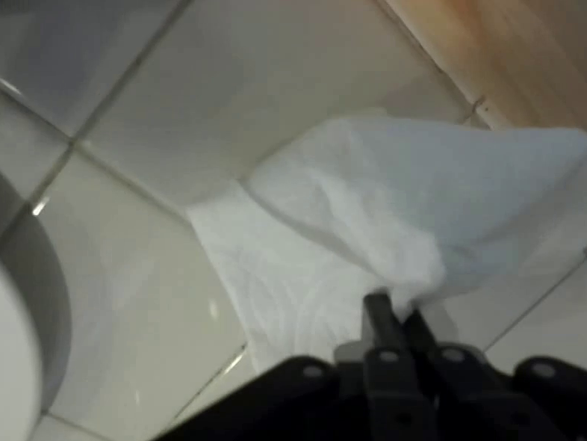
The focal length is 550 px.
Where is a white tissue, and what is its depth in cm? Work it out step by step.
Position in the image: (412, 207)
Opposite edges: (372, 116), (444, 297)
Apparent span = √((444 − 372)² + (297 − 116)²) = 195 px
Physical span ≈ 5.9 cm
Distance from the camera = focal length × physical span ÷ apparent span = 550 × 5.9 ÷ 195 = 16.6 cm
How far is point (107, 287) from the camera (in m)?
0.229
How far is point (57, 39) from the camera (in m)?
0.181
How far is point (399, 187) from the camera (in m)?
0.163
